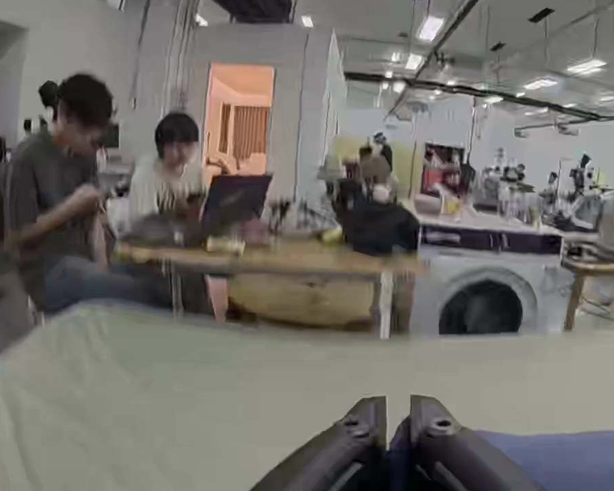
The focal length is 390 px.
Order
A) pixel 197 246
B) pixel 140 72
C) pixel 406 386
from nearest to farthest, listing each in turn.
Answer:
1. pixel 406 386
2. pixel 197 246
3. pixel 140 72

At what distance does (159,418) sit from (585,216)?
664.9 centimetres

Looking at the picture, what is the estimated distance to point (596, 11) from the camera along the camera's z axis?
4.760m

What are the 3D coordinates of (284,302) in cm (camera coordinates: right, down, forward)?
(-9.8, 24.0, 163.8)

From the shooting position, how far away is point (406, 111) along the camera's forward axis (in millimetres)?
7709

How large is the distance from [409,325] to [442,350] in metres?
0.416

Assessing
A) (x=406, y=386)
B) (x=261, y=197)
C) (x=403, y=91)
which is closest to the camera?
(x=406, y=386)

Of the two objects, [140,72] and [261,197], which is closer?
[261,197]

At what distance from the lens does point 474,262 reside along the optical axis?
4.302 ft

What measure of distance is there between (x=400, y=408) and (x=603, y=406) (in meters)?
0.475

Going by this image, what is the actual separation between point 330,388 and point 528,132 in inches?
330.18

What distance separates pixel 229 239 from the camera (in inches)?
49.18

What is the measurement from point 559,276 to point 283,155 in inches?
208.59

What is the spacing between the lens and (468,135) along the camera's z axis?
7615 mm

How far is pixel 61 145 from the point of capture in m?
1.330

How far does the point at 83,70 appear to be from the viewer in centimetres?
450.3

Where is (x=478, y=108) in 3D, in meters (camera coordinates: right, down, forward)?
(3.615, -3.000, 7.468)

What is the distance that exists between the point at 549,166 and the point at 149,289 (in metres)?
8.196

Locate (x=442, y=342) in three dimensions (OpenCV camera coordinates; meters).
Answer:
(0.378, 0.282, 1.043)

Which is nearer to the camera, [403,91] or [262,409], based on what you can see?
[262,409]

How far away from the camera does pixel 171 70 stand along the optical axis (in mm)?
5543

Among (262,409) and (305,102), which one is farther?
(305,102)

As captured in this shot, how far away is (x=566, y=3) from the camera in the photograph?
6084 mm
